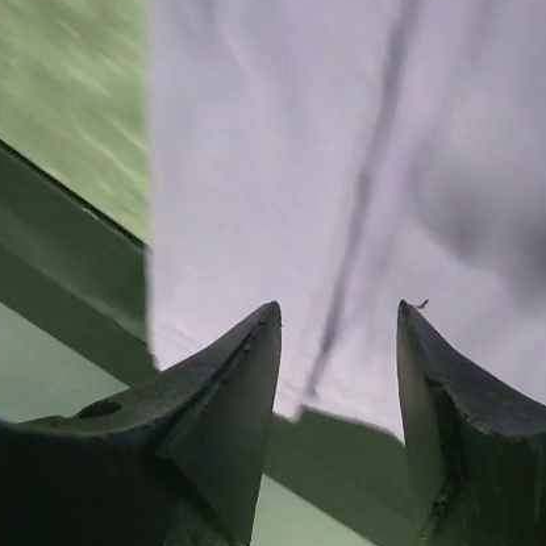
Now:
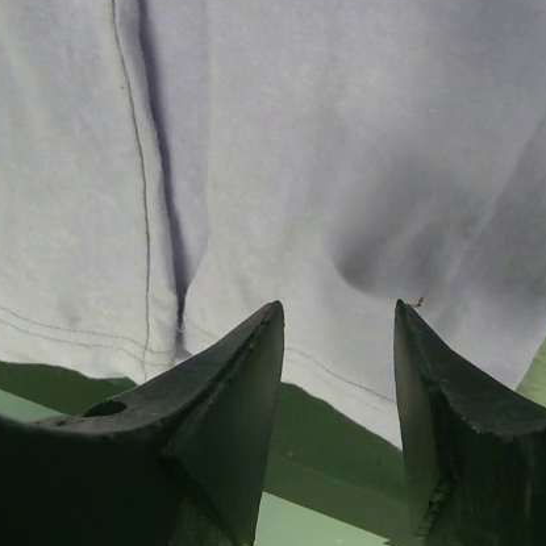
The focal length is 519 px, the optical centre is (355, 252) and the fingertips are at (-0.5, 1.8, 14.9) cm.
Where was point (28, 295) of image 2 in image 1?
[203, 326]
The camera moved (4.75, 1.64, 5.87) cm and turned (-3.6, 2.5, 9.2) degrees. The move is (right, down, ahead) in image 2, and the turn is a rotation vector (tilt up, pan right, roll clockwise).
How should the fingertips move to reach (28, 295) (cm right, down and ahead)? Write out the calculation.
Same point in image 1: (203, 326)
Lens distortion: small
Corrected for the turn = (203, 326) rotated by (3.6, -2.5, -9.2) degrees = (191, 319)
Shift in x = 191 - 28 = 163 px
Pixels from centre = 191 - 355 = -164 px
Depth = (focal length * move right - pixels from centre * move ahead) / shift = (519 * 4.75 - (-164) * 5.87) / 163 = (2465.25 - (-962.68)) / 163 = 3427.93 / 163 = 21.0 cm
Right of the camera: about -13.4 cm
Down from the camera: about 1.7 cm
From the fingertips = (right, down, depth) - fingertips = (-13.4, 1.7, 21.0) - (-0.5, 1.8, 14.9) = (-12.9, -0.1, 6.1) cm
If I closed now, would that point be between the fingertips? no
